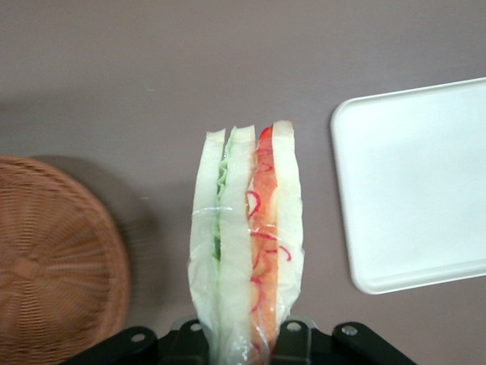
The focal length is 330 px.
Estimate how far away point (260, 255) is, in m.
0.117
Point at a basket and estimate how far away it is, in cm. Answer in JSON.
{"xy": [50, 268], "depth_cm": 42.3}
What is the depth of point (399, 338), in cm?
46.5
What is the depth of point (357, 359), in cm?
9.9
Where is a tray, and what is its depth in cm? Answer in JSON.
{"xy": [444, 183], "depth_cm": 43.9}
